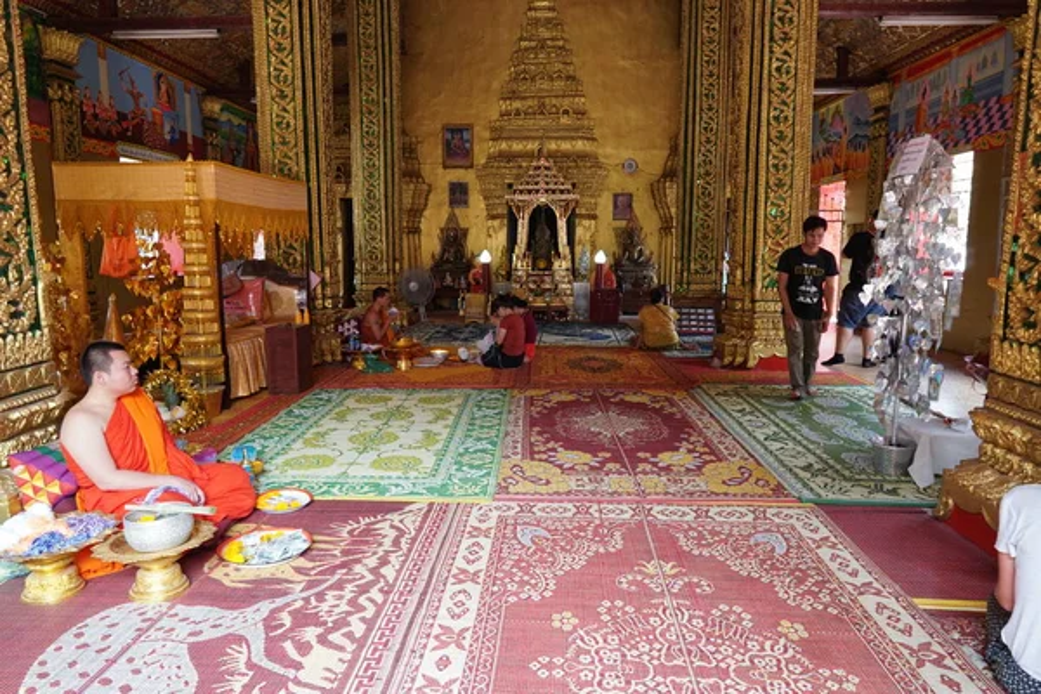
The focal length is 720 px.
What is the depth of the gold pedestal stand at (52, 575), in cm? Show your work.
Opposite edges: (24, 581), (85, 581)
Real size ≈ 24.9 cm
Apparent size = 85 − 24 = 61 px
Distance = focal length × real size ÷ apparent size = 720 × 24.9 ÷ 61 = 293.9 cm
